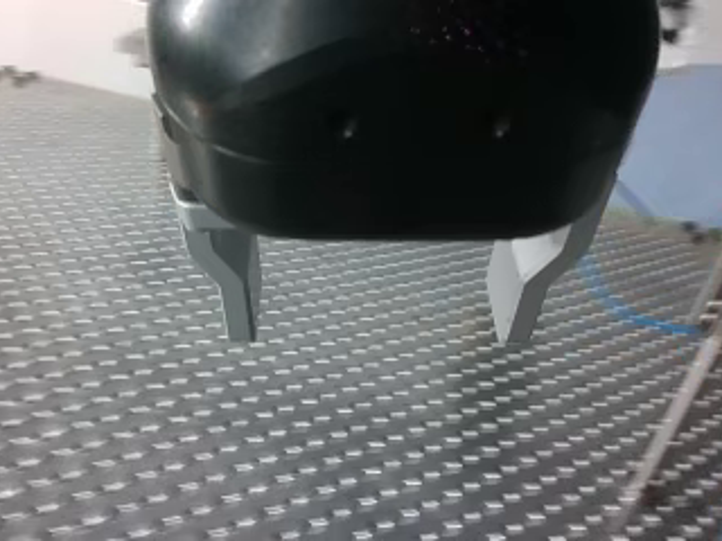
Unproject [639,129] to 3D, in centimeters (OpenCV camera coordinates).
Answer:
(37.6, -19.0, 95.7)

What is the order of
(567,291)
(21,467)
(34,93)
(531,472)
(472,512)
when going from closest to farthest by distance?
(21,467) → (472,512) → (531,472) → (567,291) → (34,93)

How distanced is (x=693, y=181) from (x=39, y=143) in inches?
28.49

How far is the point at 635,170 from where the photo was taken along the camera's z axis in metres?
0.874

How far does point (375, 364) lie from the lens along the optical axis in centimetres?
41.7

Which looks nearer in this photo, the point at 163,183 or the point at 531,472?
the point at 531,472

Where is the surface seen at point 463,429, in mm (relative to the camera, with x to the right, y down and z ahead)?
(56, 88, 379)

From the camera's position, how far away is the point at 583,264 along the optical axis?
2.009ft

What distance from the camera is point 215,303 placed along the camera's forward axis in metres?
0.441

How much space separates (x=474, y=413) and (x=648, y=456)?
9.2cm

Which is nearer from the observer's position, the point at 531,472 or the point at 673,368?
the point at 531,472

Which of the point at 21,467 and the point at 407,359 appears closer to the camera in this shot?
the point at 21,467

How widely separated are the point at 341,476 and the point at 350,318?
145mm

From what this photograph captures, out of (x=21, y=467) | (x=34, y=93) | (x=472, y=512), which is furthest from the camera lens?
(x=34, y=93)

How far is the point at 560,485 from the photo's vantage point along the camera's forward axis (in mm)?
354

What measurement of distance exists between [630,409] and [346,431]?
0.612 feet

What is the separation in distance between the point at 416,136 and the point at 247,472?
0.886 feet

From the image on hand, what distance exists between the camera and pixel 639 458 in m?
0.386

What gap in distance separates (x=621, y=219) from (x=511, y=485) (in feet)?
1.525

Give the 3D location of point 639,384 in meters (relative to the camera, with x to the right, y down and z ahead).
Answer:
(0.181, 0.075, 0.456)

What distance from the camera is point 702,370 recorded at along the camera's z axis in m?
0.322

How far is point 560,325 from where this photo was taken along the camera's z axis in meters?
0.506

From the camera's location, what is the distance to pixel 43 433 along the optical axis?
0.314 metres
